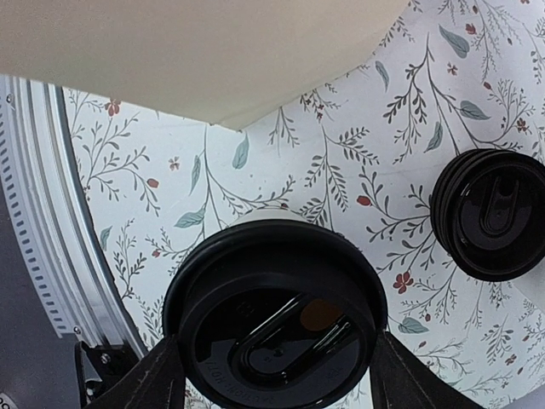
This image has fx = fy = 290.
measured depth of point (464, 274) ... 21.5 centimeters.
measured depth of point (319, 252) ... 9.2 centimeters.
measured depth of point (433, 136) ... 20.0 centimeters.
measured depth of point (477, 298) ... 21.8 centimeters.
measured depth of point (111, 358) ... 25.6 centimeters.
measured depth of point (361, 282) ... 9.5 centimeters.
